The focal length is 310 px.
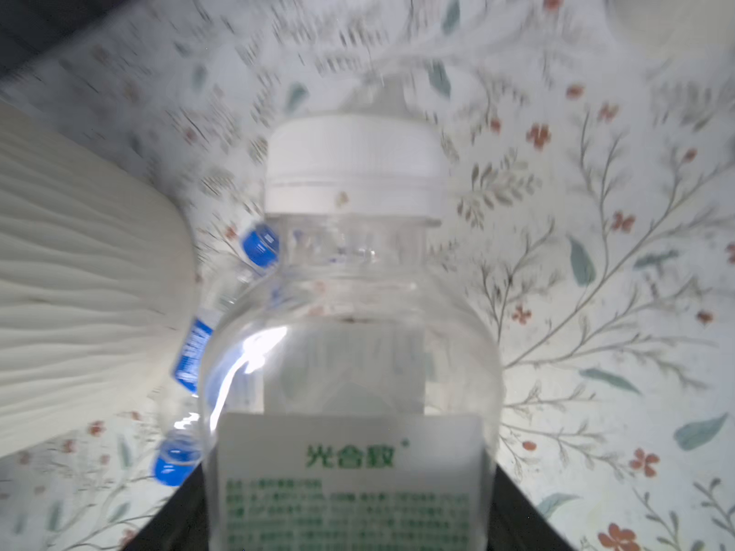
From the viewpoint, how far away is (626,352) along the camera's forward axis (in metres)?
0.207

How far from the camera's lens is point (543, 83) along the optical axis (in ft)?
0.786

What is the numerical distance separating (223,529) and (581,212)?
25.6cm

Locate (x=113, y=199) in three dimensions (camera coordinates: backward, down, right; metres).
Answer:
(-0.206, -0.050, -0.179)

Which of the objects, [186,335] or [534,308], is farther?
[186,335]

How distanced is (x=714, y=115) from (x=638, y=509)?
23.9 cm

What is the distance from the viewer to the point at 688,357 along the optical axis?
0.659ft

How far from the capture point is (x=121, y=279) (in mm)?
197

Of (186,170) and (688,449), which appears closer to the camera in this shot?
(688,449)

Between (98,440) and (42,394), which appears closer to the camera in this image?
(42,394)

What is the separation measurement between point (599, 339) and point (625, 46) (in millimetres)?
198

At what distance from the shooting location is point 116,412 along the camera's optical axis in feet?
0.840

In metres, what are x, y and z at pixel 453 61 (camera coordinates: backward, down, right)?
(-0.257, -0.166, 0.070)

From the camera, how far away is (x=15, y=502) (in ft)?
0.951

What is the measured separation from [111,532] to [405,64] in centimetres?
46.3

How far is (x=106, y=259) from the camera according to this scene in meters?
0.188

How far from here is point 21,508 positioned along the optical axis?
287 millimetres

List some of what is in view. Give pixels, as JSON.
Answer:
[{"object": "white-capped clear plastic bottle", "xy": [351, 286]}]
